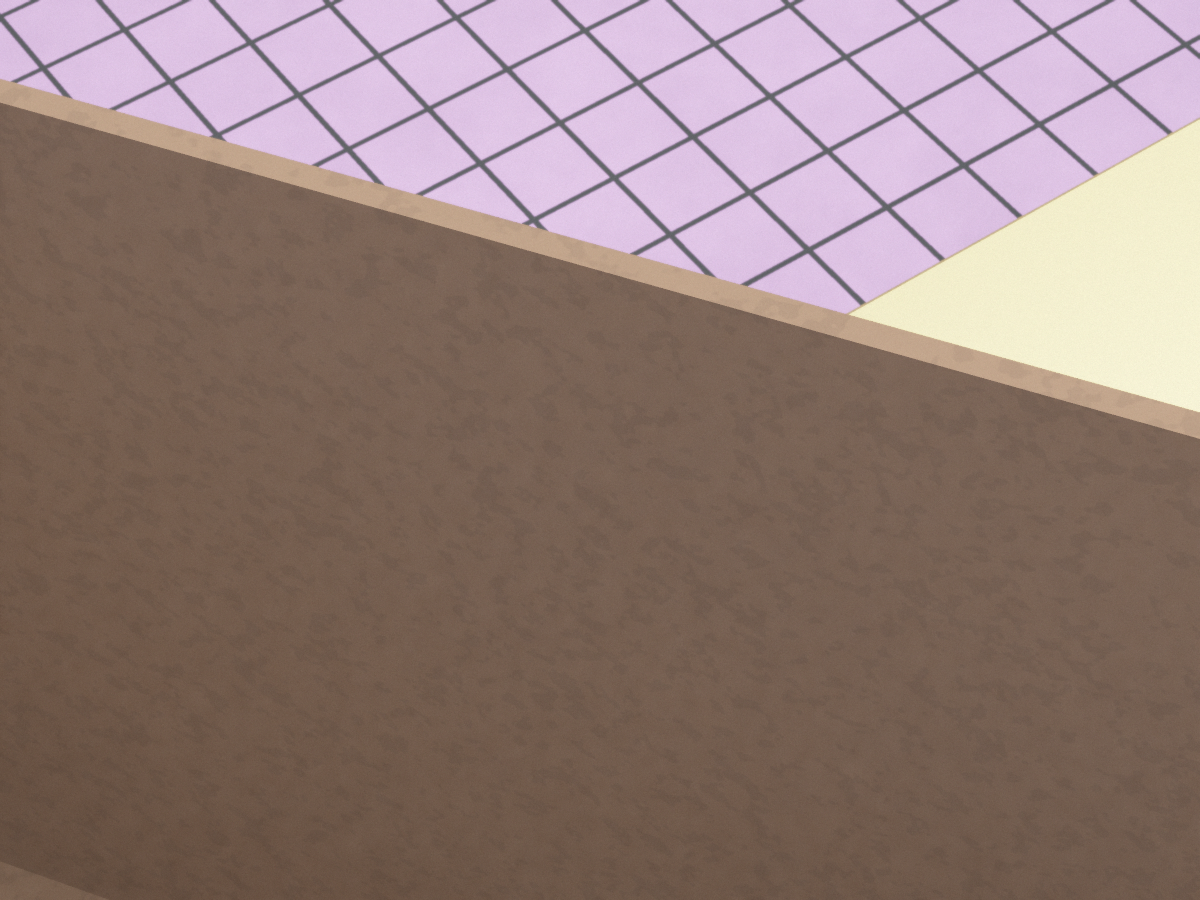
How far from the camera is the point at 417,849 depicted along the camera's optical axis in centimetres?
54.2

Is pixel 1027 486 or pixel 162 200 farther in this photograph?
pixel 162 200

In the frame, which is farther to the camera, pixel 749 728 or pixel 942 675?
pixel 749 728

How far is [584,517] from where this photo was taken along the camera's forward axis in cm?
45.0

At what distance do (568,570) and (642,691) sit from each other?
0.027 metres

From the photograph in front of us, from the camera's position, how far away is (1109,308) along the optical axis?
0.694 meters

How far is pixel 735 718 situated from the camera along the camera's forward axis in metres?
0.473

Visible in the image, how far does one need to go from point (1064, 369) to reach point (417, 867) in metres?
0.208

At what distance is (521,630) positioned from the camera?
1.568 ft

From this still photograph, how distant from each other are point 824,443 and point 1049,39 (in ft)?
4.549

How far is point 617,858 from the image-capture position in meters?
0.517

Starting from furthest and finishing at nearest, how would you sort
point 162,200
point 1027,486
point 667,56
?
point 667,56
point 162,200
point 1027,486

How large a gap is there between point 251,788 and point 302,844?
0.015 metres

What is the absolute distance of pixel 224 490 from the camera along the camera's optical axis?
1.579 feet

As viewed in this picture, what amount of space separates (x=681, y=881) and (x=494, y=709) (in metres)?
0.045

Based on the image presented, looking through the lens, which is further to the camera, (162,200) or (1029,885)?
(1029,885)

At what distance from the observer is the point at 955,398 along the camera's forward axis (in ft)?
1.309

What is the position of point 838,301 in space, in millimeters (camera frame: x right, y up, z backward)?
(123, 76, -1649)

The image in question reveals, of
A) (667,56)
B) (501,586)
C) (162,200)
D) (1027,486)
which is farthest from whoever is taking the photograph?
(667,56)

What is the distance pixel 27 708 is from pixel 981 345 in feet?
0.765

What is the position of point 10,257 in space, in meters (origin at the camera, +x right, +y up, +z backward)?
(-0.084, 0.027, -0.457)

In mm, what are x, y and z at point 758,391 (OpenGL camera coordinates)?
(20, 8, -413)

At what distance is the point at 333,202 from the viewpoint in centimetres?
41.9
